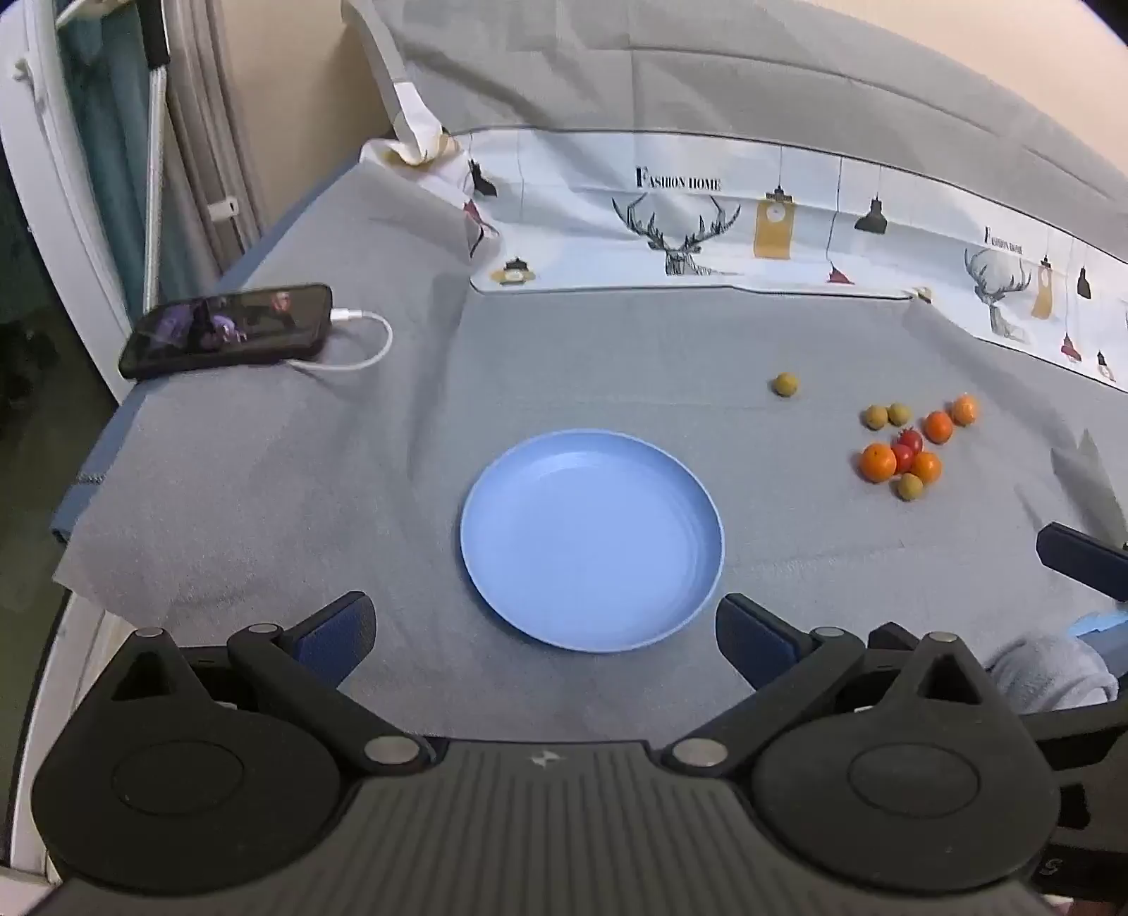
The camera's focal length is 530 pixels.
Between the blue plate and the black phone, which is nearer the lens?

the black phone

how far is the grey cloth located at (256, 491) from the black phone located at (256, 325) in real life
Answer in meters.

0.129 meters

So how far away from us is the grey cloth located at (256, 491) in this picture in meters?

0.264 meters

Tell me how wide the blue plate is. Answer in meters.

0.201 meters

